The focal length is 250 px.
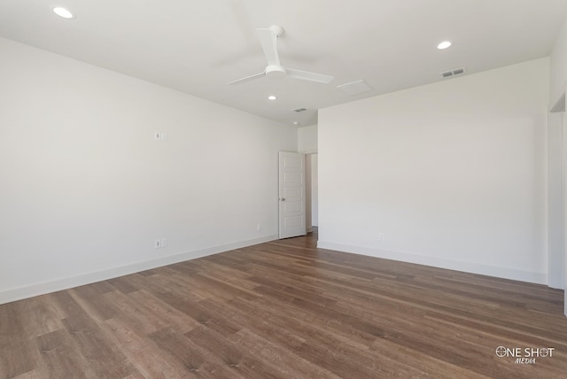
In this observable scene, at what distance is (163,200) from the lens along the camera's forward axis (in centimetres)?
427

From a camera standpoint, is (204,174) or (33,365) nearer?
(33,365)

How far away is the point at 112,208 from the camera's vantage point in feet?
12.1

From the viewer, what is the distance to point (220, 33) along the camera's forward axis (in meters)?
2.75

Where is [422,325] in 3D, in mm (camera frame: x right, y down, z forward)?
(1309, 1284, 2344)

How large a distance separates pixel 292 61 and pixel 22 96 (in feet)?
10.9

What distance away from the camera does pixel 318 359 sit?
6.19 feet

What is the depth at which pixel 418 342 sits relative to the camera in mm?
2088

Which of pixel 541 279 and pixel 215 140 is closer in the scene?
pixel 541 279

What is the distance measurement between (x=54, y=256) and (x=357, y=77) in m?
4.89

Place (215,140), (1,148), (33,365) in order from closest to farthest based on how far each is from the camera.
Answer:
1. (33,365)
2. (1,148)
3. (215,140)

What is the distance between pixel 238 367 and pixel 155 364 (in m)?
0.63

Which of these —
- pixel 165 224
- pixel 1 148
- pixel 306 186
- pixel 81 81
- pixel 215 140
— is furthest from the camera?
pixel 306 186

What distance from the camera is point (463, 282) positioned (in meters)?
3.38

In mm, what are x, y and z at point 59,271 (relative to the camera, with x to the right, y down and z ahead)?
(-2909, 1066, 3229)

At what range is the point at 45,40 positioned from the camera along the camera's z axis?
2896mm

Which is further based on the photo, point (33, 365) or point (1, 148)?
point (1, 148)

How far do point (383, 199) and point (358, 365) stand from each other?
10.8ft

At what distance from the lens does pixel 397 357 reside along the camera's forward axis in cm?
191

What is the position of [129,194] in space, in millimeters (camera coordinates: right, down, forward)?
(-2389, 76, 3859)

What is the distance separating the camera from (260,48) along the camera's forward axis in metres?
3.03

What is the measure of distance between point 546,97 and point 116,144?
603cm

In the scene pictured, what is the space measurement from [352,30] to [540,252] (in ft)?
12.5
